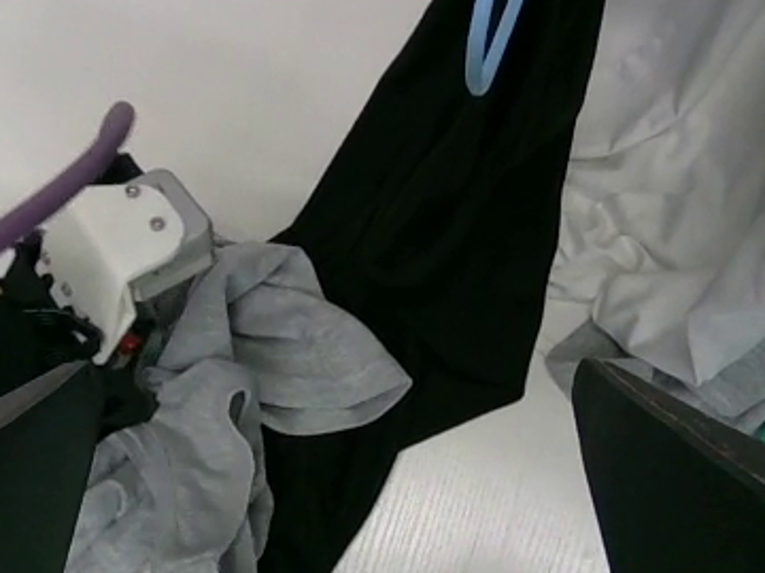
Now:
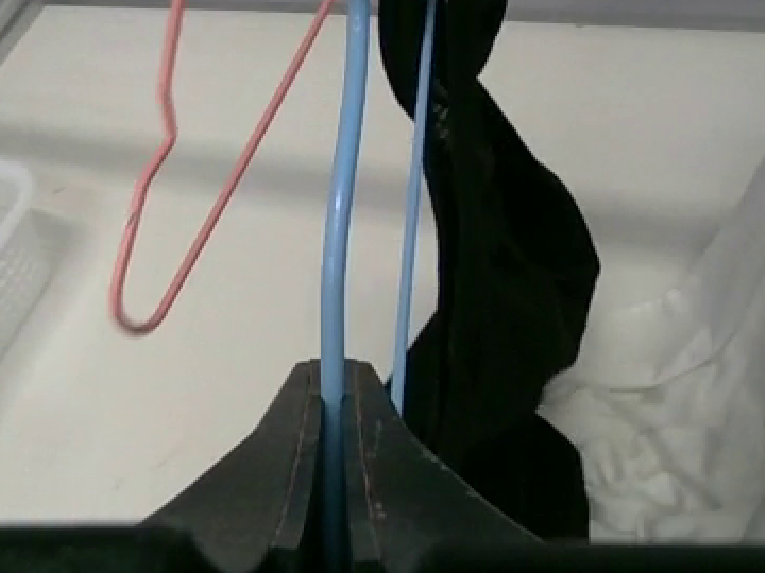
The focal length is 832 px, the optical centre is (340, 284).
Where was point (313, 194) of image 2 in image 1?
out of view
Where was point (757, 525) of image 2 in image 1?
[722, 278]
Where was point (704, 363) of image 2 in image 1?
[671, 130]
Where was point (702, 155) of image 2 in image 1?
out of view
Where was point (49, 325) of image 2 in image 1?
out of view
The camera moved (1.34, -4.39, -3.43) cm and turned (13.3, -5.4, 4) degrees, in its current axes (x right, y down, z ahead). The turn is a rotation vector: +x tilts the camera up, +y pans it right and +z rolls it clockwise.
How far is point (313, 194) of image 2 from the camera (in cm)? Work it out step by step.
Match in image 1: out of view, so can't triangulate
Depth by eye ≈ 70.8 cm
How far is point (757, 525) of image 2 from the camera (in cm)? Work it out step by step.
Match in image 1: (722, 278)
Lens distortion: small
Without the rotation = (722, 278) rotated by (-13.3, 5.4, -4) degrees = (837, 447)
Disparity in x = 837 - 757 = 80 px
Pixels from centre = 837 - 340 = 497 px
Depth = (focal length × move right - pixels from centre × move ahead) / disparity = (832 × 1.34 - 497 × (-3.43)) / 80 = (1114.88 - (-1704.71)) / 80 = 2819.59 / 80 = 35.2 cm
